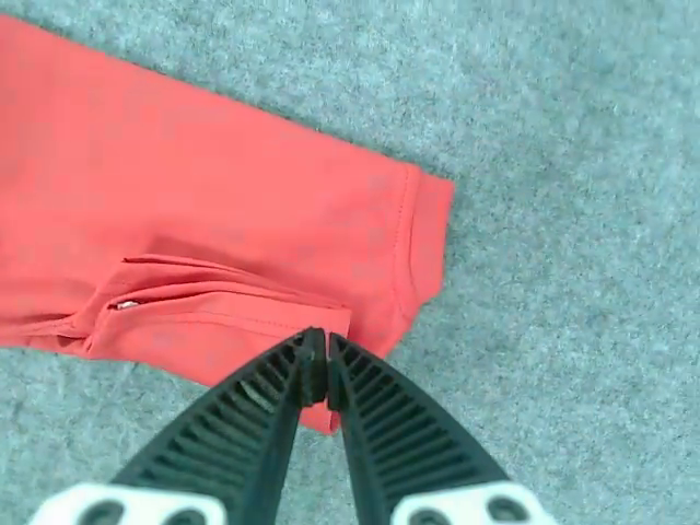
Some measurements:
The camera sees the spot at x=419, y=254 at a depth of 25.1 cm.
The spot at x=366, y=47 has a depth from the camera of 24.1 cm.
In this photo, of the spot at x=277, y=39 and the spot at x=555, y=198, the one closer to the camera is the spot at x=277, y=39.
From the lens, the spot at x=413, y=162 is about 25.3 cm away.
